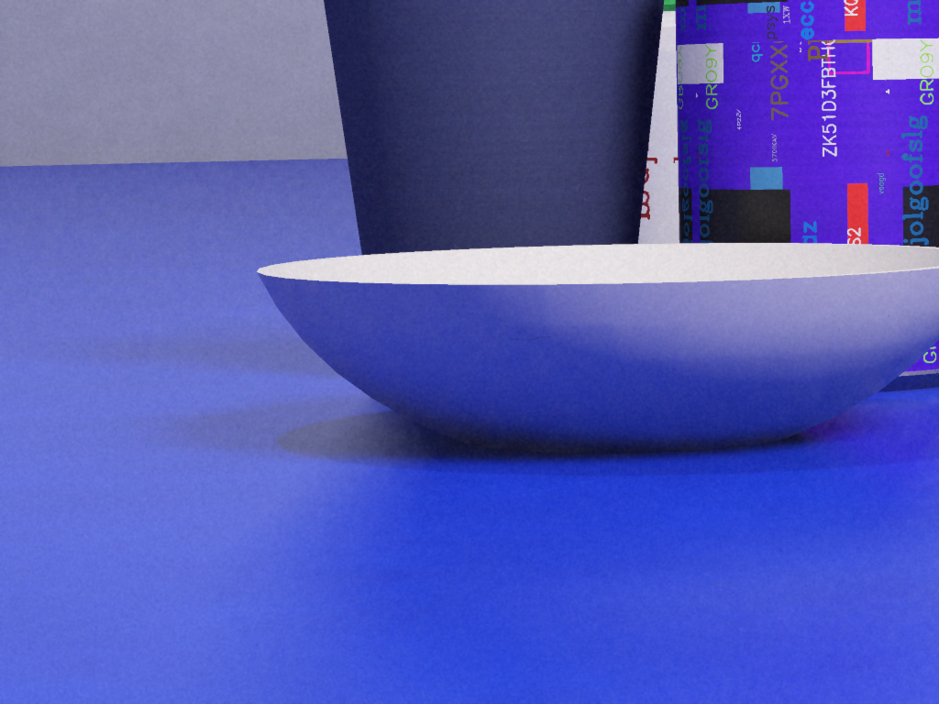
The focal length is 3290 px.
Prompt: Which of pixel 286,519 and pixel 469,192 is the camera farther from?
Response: pixel 469,192

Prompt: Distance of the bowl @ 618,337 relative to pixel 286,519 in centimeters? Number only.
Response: 8.9

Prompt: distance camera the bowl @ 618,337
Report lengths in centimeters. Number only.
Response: 64.1

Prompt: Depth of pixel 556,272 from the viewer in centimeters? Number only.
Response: 78.4

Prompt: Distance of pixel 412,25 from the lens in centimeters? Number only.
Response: 82.2

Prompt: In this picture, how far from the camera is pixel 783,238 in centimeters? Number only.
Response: 79.5

